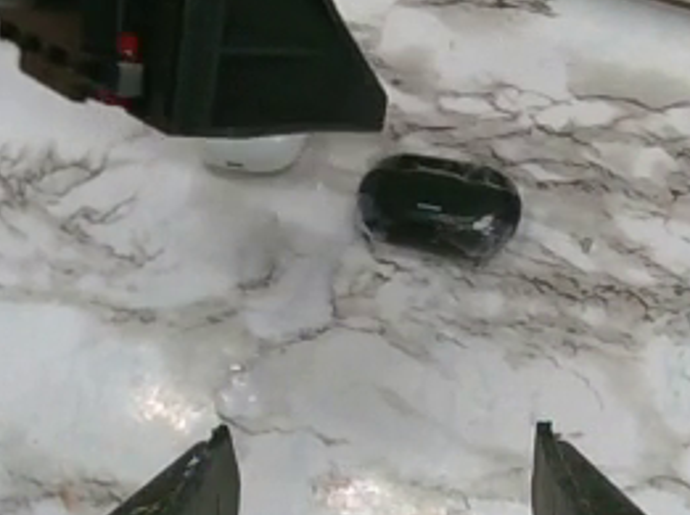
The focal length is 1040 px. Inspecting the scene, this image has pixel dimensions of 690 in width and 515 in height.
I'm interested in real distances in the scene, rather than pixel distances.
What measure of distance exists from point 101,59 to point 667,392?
0.236 metres

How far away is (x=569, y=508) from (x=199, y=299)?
1.120 ft

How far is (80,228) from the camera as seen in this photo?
47.4cm

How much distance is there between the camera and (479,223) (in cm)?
40.6

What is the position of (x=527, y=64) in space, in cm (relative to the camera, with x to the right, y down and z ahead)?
(8.2, -8.5, 46.3)

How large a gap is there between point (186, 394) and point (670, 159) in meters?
0.222

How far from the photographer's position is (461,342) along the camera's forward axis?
41.0 centimetres

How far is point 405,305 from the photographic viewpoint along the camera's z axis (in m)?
0.423

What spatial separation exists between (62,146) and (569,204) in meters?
0.236

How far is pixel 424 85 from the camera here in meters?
0.470

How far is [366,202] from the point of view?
0.424m

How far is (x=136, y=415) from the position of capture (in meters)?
0.426

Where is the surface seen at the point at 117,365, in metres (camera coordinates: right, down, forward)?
(-0.094, 0.046, 0.439)

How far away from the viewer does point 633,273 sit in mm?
408

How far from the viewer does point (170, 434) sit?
0.419 m

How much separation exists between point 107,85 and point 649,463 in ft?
0.758

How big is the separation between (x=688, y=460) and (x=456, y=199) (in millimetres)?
134

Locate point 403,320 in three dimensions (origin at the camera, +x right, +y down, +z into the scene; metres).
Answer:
(0.024, 0.026, 0.419)
